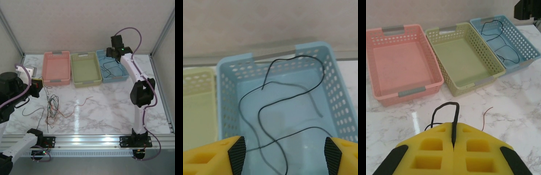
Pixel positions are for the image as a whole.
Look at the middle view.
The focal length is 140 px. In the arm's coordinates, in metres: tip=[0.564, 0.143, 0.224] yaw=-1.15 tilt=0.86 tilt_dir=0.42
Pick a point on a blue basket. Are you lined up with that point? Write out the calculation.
Blue basket: pixel (226, 94)
Spot straight below the gripper: (286, 147)
Gap right in the picture ≈ -0.107 m
Gap up in the picture ≈ 0.086 m
Picture right, in the arm's axes = (cos(yaw), sin(yaw)) = (cos(-1.15), sin(-1.15)) = (0.408, -0.913)
Picture up, in the arm's axes = (-sin(yaw), cos(yaw)) = (0.913, 0.408)
Move = gap right × picture right + gap up × picture up = -0.107 × (0.408, -0.913) + 0.086 × (0.913, 0.408) = (0.035, 0.133) m
New position = tip + move = (0.564, 0.143) + (0.035, 0.133) = (0.599, 0.276) m
Length of the move = √(0.035² + 0.133²) = 0.138 m
Lined up (within 0.02 m)? 0.138 ≥ 0.02, so no
